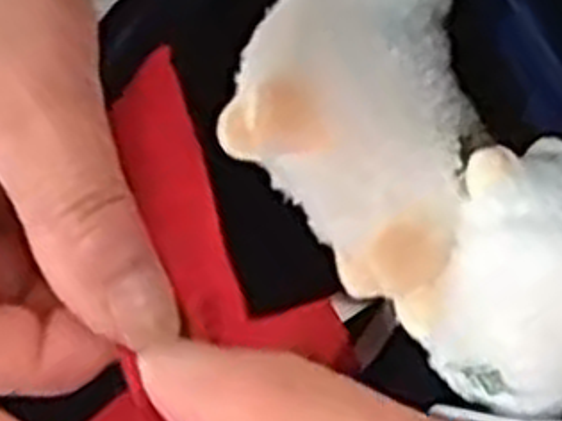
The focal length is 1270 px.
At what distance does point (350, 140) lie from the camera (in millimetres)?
348

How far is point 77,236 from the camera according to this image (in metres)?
0.259

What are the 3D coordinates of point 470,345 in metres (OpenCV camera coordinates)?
(0.053, 0.038, 0.353)

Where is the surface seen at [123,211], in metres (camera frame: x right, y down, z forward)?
(-0.032, 0.000, 0.263)

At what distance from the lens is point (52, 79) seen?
0.849ft

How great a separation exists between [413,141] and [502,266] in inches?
1.68

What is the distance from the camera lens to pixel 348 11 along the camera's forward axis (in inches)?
13.71

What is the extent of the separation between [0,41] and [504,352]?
0.161 meters

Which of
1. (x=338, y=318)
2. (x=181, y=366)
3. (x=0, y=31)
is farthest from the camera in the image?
(x=338, y=318)

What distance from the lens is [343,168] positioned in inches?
13.93

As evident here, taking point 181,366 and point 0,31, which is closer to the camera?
point 181,366

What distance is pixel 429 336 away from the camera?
1.201ft

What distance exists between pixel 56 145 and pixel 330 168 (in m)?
0.113

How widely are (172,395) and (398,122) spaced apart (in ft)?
0.466

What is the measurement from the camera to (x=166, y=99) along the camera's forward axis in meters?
0.290

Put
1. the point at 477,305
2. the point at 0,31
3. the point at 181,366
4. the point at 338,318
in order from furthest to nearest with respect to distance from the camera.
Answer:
the point at 338,318, the point at 477,305, the point at 0,31, the point at 181,366

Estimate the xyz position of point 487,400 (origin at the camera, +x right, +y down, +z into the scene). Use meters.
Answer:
(0.060, 0.056, 0.368)

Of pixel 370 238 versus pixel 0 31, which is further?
pixel 370 238

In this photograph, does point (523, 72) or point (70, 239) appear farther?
point (523, 72)

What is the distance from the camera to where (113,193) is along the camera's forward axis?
262mm

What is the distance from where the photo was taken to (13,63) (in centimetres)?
25.7

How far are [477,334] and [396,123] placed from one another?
62mm

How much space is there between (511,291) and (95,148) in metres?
0.128
